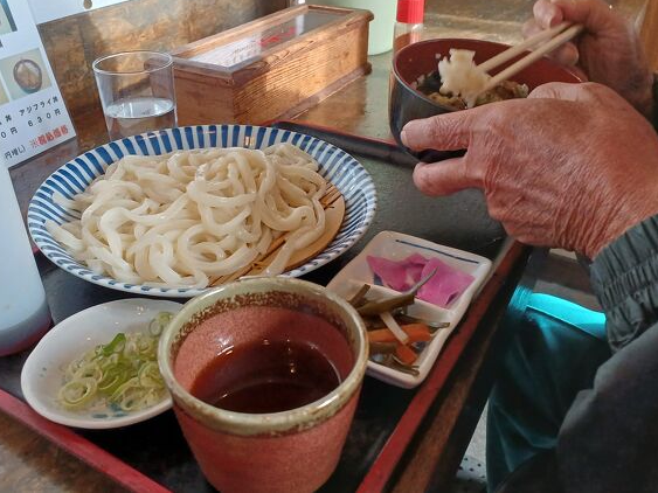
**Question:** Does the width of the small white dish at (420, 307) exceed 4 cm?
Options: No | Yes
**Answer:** Yes

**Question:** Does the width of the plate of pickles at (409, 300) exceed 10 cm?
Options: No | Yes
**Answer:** No

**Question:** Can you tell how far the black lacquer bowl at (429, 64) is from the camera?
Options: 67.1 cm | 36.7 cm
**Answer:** 67.1 cm

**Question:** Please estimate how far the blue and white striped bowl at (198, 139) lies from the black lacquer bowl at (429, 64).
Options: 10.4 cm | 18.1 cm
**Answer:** 18.1 cm

